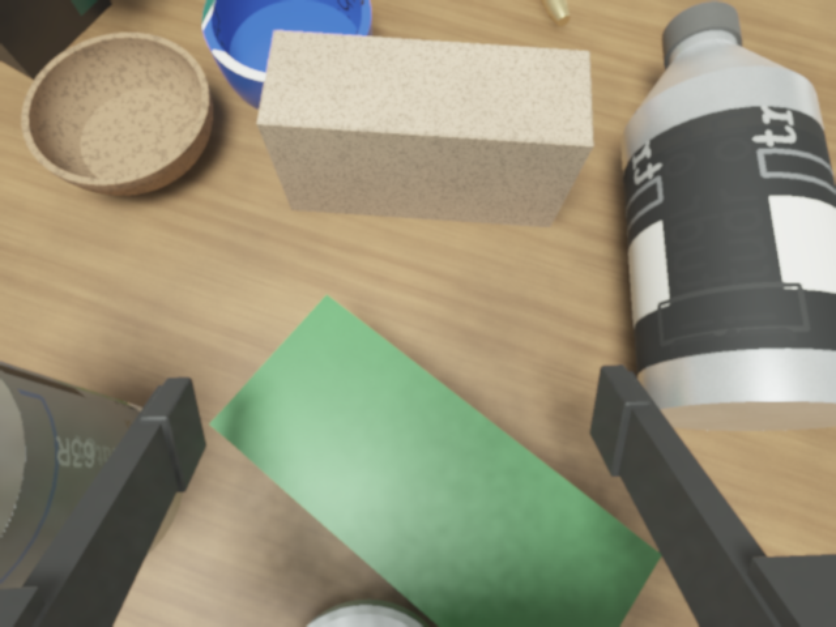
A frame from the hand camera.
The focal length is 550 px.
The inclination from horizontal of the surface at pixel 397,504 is 0°.
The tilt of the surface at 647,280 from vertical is 9°.
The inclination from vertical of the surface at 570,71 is 90°.
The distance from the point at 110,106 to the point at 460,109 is 6.9 inches.
